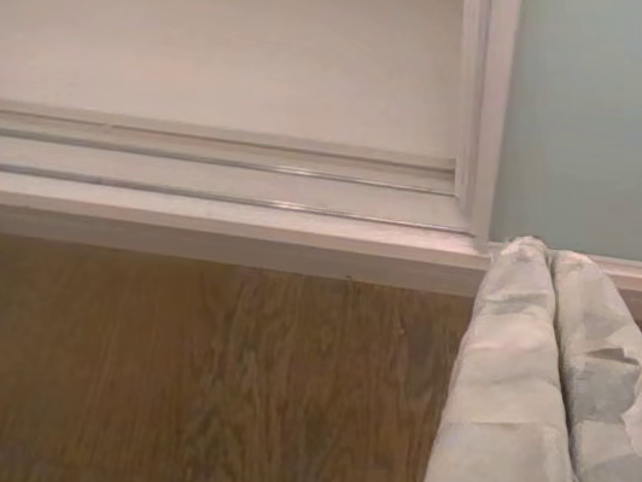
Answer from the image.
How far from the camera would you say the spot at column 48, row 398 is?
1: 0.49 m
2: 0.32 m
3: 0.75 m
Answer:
3
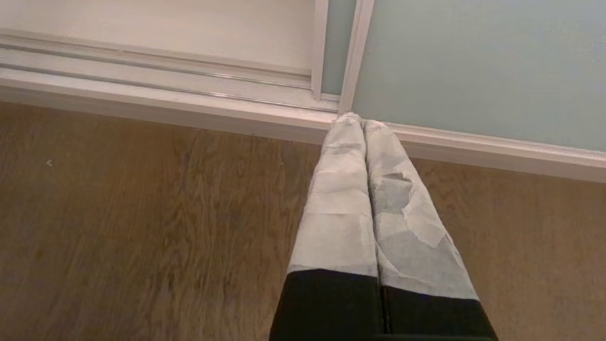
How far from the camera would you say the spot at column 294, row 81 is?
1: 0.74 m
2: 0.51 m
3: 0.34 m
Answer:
1
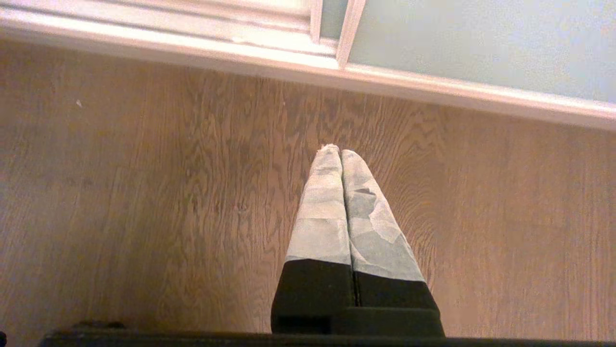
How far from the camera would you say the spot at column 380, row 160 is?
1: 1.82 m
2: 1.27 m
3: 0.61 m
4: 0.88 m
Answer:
3
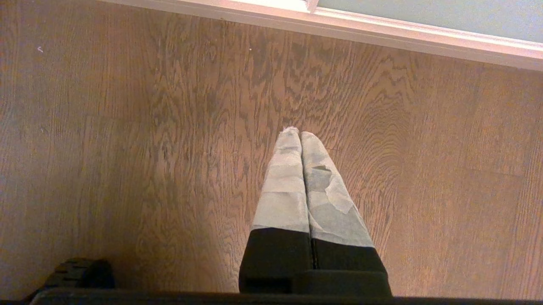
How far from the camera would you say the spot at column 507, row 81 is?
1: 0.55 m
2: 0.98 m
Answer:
1
